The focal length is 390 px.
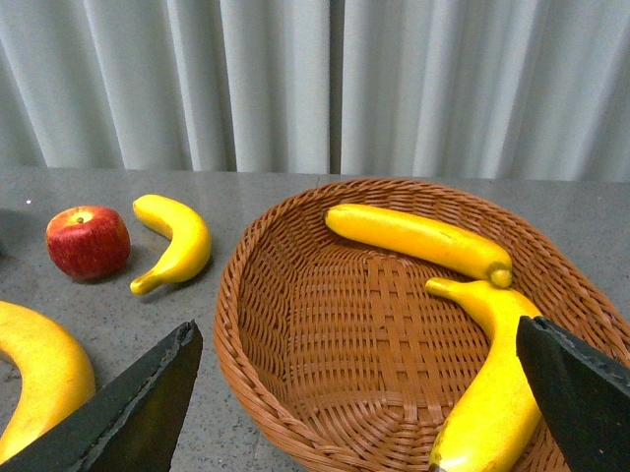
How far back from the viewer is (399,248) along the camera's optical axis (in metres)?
0.38

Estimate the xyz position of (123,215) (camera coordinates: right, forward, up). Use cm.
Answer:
(-25.1, 51.0, 3.3)

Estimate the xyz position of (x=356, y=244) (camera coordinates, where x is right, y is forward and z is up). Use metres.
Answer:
(0.044, 0.419, -0.004)

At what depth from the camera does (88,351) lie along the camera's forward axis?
30.5cm

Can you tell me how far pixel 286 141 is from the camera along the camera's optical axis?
25.65 inches

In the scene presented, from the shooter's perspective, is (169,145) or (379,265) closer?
(379,265)

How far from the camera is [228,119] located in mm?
638

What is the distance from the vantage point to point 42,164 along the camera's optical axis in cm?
69.9

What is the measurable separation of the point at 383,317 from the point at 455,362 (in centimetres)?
6.6

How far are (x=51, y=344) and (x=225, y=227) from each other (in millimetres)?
245

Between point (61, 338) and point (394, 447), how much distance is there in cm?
23.0

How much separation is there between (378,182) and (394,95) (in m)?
0.24

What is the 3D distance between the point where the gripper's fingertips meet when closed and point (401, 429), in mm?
171

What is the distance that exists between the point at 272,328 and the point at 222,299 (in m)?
0.05

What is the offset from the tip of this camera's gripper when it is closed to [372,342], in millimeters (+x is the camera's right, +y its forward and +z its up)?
(36, 199, -56)

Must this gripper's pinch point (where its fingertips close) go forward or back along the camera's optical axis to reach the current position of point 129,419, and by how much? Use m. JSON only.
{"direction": "back", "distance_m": 0.026}

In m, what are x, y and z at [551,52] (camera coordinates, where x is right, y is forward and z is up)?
(0.335, 0.550, 0.267)

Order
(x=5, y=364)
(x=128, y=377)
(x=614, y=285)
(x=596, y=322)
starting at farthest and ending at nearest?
1. (x=614, y=285)
2. (x=5, y=364)
3. (x=596, y=322)
4. (x=128, y=377)

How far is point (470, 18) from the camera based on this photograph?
532mm

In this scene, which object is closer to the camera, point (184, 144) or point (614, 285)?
point (614, 285)

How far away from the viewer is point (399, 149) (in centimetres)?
64.7

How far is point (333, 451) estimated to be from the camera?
16.7 centimetres

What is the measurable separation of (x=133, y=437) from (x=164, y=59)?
646mm

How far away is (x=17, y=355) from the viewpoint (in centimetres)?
25.4

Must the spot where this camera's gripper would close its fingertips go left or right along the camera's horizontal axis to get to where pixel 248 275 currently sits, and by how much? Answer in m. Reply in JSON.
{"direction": "left", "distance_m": 0.059}

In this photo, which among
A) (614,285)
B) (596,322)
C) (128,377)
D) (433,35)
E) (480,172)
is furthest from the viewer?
(480,172)
